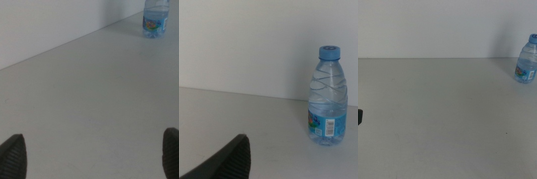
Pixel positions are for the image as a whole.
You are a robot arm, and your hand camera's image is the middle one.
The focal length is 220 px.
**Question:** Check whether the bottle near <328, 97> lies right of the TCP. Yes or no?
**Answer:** yes

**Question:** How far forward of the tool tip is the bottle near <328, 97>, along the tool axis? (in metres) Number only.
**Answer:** 0.227

